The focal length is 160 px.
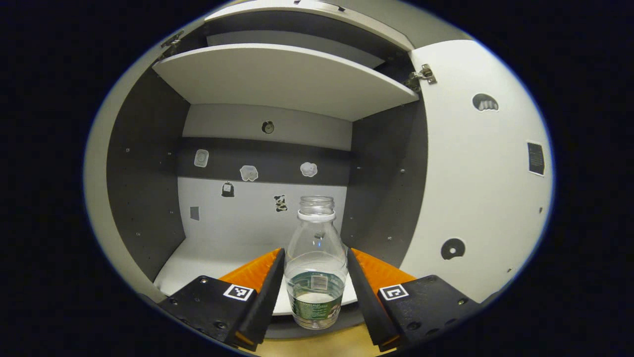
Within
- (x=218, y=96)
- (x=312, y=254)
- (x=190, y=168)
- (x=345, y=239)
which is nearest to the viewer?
(x=312, y=254)

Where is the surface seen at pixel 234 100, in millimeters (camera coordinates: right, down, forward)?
(-198, -221, 301)

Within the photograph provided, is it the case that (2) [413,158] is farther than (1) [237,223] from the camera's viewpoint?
No

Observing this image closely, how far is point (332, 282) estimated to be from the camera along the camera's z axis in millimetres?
109

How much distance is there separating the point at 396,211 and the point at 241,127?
1.309ft

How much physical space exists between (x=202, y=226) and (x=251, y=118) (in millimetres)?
338

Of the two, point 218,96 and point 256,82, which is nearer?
point 256,82

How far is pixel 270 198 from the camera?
1.212 ft

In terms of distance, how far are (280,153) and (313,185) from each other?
0.401ft

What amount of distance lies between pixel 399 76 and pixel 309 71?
0.690 ft

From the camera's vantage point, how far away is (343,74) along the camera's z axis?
20.0 centimetres

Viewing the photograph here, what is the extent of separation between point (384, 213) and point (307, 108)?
33.4 centimetres

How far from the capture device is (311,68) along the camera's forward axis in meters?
0.19

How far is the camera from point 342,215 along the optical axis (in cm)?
43.5

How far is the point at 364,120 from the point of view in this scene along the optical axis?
38.3 cm

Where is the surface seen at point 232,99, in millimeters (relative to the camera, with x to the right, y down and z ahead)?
(-202, -222, 298)

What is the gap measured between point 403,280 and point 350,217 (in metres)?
0.33

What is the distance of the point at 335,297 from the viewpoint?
0.356 ft

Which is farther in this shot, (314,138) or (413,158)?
(314,138)

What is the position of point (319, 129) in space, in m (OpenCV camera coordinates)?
(0.009, -0.152, 0.397)

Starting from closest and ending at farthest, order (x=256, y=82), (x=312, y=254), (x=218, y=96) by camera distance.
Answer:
(x=312, y=254), (x=256, y=82), (x=218, y=96)

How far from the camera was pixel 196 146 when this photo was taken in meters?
0.30

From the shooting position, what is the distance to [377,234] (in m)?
0.30
